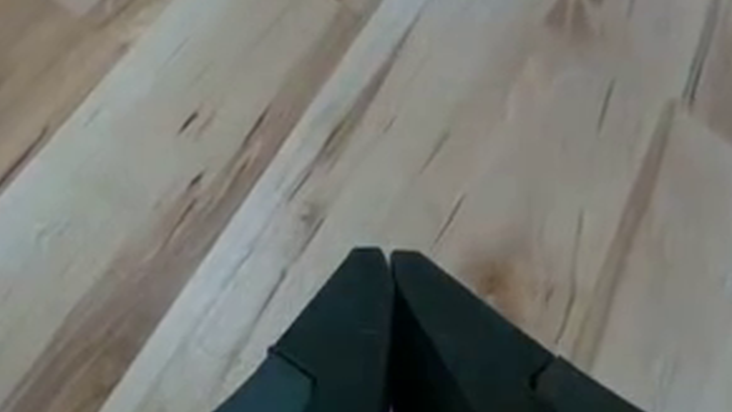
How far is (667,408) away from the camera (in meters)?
0.21

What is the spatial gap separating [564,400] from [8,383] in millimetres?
129

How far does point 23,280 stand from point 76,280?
0.01 meters

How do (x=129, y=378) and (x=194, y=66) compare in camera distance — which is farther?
(x=194, y=66)

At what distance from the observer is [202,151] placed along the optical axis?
19.4 cm

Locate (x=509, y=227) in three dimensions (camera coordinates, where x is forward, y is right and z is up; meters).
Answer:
(0.218, 0.037, -0.005)

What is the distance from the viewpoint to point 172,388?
17.3 cm

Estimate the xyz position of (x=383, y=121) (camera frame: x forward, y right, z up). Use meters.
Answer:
(0.215, 0.004, 0.022)

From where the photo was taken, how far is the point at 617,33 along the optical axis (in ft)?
0.85

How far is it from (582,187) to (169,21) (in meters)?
0.12

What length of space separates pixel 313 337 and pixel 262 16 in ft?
0.49

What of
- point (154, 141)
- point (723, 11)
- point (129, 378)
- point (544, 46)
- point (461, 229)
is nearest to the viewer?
point (129, 378)

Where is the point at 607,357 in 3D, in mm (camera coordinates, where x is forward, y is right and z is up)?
(214, 61, -39)

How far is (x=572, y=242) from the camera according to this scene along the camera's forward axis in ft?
0.73

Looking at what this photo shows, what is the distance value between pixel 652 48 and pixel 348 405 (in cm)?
22.6

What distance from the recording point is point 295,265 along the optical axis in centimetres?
19.2

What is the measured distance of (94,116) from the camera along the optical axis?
187 millimetres

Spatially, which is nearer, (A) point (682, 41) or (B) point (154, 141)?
(B) point (154, 141)

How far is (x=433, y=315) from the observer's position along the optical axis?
0.09 meters

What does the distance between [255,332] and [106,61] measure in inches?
2.94

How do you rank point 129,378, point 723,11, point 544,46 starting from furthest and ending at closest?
point 723,11
point 544,46
point 129,378

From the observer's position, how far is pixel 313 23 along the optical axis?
0.718 feet

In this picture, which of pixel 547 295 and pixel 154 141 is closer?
pixel 154 141
